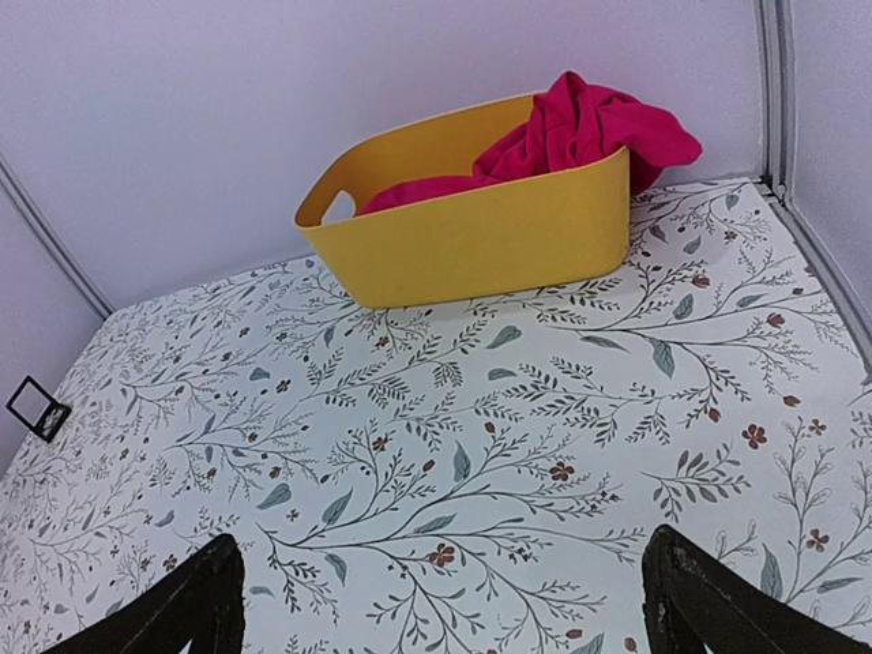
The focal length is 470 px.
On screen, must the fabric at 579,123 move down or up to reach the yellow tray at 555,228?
down

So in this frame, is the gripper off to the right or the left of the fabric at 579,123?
left

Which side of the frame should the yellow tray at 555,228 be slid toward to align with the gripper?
left

